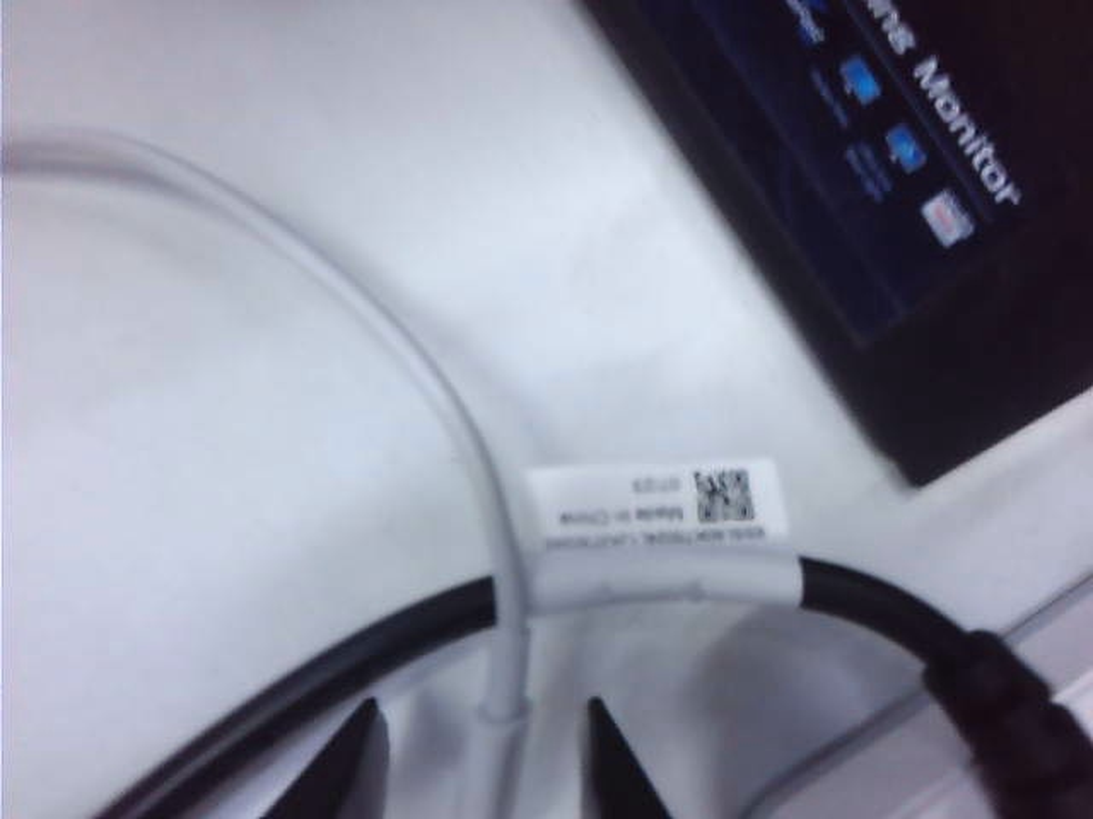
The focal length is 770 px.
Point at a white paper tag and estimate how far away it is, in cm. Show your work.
Pixel: (658, 505)
Opposite edges: (656, 465), (658, 543)
Size in pixels = sqrt((658 - 656)**2 + (543 - 465)**2) = 78 px
Physical size ~ 1.1 cm
Distance from the camera = focal length * physical size / size in pixels = 770 * 1.1 / 78 = 10.9 cm
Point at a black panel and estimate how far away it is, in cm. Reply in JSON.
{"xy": [888, 205], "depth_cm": 14.7}
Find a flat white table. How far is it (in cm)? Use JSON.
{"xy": [207, 565], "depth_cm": 11.4}
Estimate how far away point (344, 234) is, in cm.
12.8
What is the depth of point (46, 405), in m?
0.113
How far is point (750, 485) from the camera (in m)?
0.108
